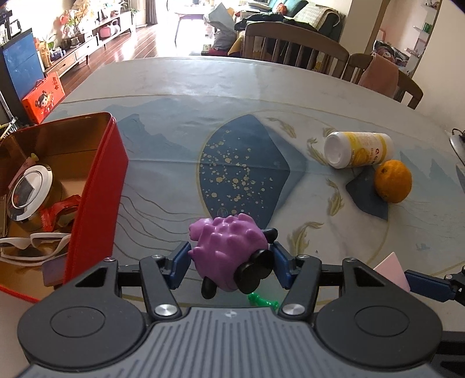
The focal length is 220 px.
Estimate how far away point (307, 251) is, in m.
0.187
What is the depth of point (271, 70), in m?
0.395
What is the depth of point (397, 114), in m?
0.386
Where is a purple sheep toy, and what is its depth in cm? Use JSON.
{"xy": [231, 256], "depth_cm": 11.7}
